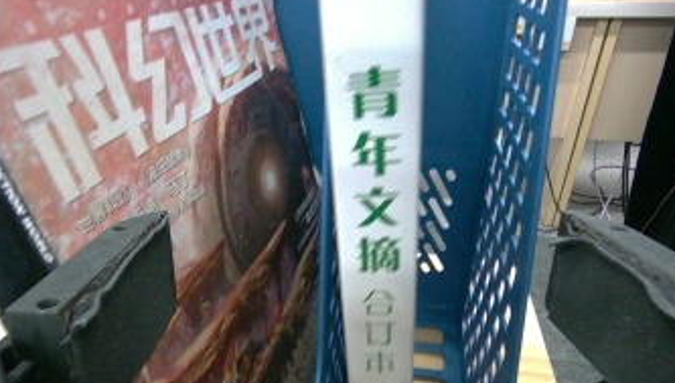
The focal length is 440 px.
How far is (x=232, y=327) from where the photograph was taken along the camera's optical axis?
0.632ft

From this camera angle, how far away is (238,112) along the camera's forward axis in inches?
8.14

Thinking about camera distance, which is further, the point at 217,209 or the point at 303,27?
the point at 303,27

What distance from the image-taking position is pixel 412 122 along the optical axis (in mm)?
79

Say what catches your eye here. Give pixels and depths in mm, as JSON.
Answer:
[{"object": "white-spined book", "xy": [371, 193], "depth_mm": 86}, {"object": "red magazine", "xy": [148, 142], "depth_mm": 150}]

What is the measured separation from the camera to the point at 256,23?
0.233 meters

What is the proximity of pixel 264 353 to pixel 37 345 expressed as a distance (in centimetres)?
17.2

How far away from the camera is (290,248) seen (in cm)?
25.4

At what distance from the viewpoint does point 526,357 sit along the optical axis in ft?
1.064

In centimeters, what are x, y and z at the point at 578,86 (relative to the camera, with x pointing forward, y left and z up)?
(131.3, -70.4, 30.8)

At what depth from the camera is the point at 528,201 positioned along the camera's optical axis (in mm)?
182

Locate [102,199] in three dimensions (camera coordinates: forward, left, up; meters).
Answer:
(0.129, 0.070, -0.002)

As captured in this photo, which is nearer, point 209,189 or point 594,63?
point 209,189

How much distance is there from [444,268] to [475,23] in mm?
171

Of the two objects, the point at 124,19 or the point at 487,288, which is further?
the point at 487,288

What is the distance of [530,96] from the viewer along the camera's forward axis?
19.1cm

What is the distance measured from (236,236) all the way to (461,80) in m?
0.158

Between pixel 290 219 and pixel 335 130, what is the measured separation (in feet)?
0.589
